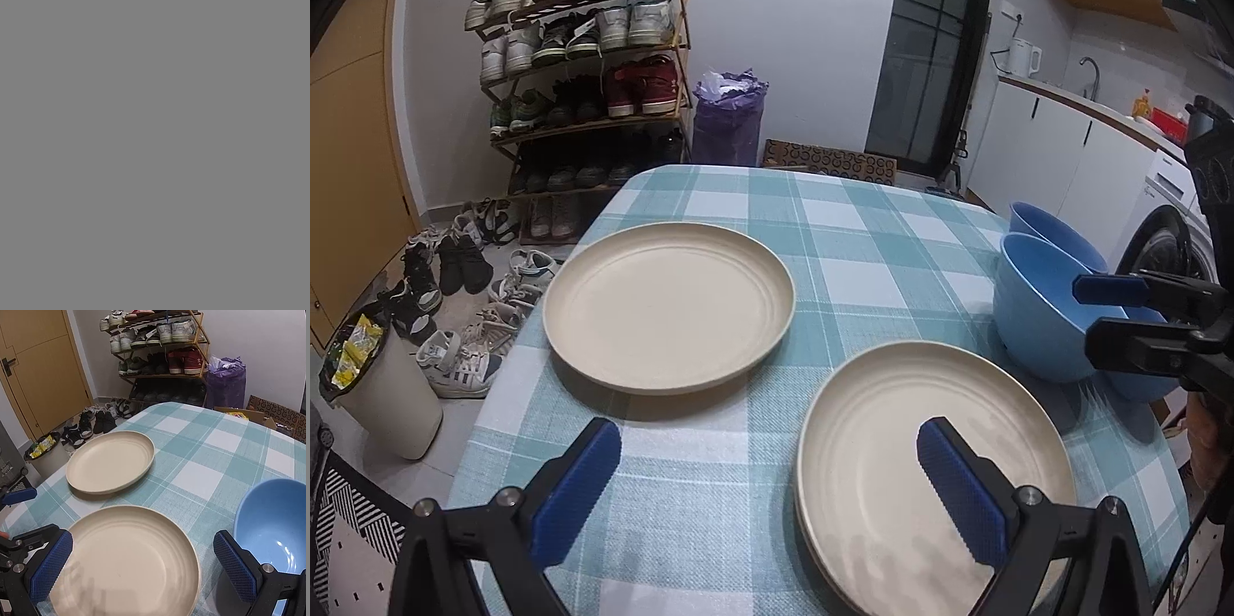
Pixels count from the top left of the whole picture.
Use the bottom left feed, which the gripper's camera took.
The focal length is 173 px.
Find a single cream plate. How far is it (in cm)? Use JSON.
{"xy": [111, 461], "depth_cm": 37.2}
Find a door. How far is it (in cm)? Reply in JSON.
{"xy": [39, 354], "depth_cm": 115.2}
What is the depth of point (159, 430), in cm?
43.9
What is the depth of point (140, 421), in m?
0.490
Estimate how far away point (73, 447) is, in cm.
131.5
